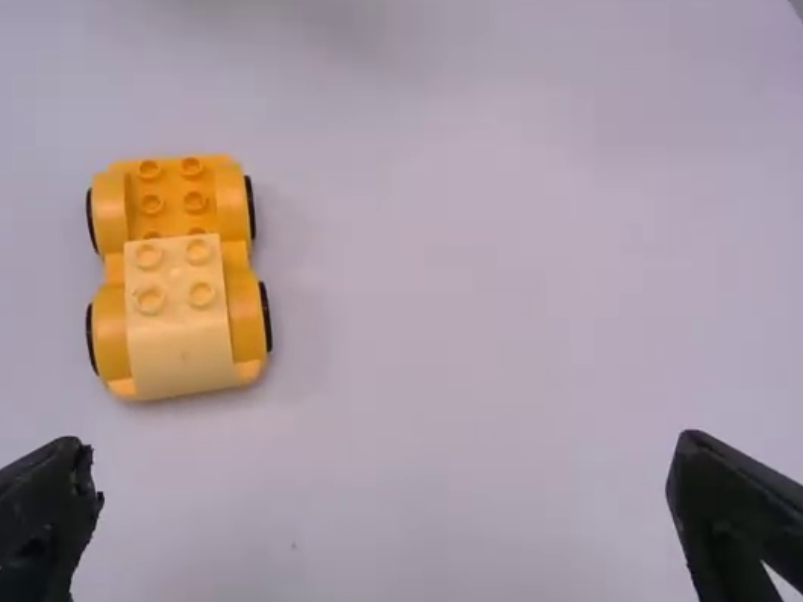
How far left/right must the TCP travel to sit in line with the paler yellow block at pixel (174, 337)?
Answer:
About 0.066 m left, I think.
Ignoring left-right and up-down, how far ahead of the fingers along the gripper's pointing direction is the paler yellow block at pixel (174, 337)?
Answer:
The paler yellow block at pixel (174, 337) is 0.088 m ahead.
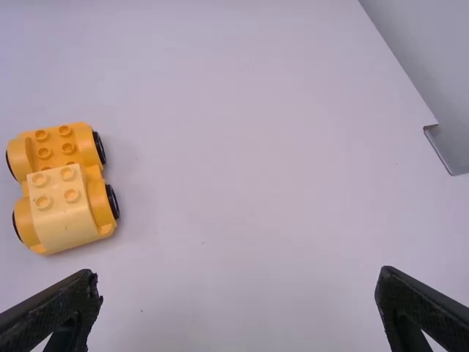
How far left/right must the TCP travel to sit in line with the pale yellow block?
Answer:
About 0.107 m left, I think.
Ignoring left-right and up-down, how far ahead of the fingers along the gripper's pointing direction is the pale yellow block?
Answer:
The pale yellow block is 0.080 m ahead.
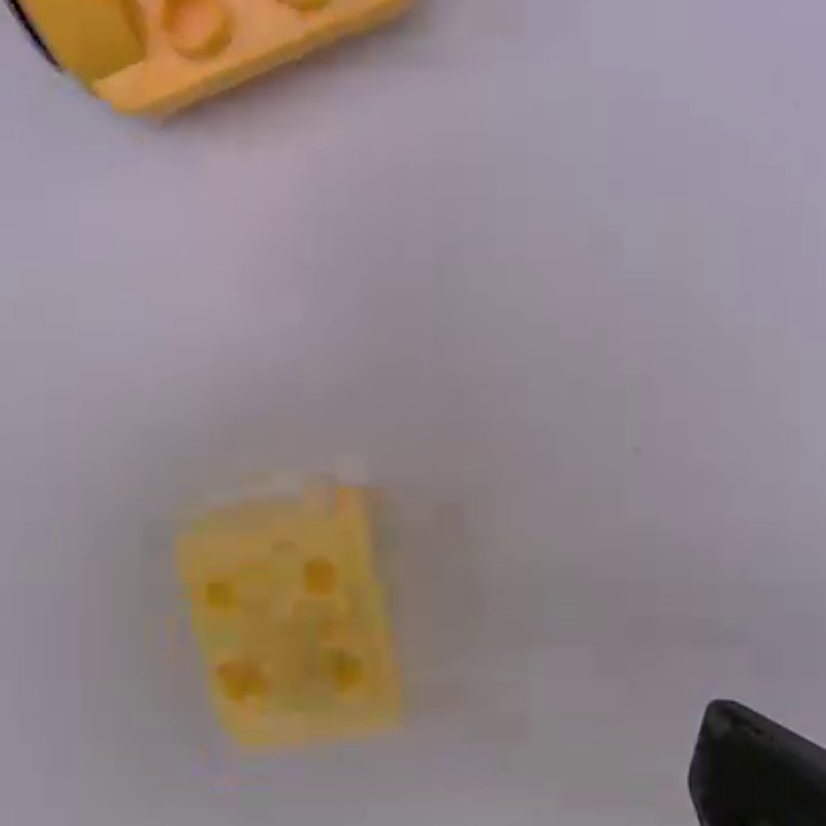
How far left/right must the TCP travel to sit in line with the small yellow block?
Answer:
About 0.004 m left, I think.
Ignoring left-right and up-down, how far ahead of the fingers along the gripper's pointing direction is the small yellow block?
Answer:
The small yellow block is 0.036 m ahead.
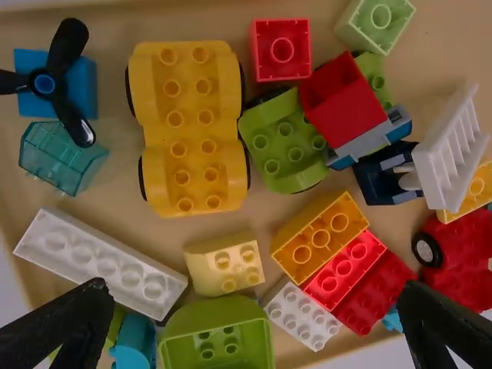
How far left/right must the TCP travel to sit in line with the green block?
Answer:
About 0.026 m left, I think.
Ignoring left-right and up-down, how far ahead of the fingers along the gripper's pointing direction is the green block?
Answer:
The green block is 0.068 m ahead.
